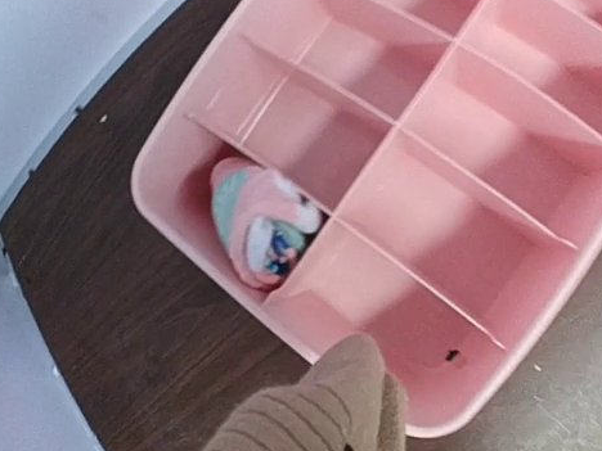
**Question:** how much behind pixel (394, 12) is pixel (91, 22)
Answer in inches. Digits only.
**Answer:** 4.7

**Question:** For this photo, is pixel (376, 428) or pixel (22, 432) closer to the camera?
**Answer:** pixel (376, 428)

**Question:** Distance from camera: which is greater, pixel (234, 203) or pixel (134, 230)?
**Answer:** pixel (134, 230)

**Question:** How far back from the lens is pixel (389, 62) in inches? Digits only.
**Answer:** 11.3

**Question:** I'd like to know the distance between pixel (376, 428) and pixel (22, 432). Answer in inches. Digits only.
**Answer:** 16.9

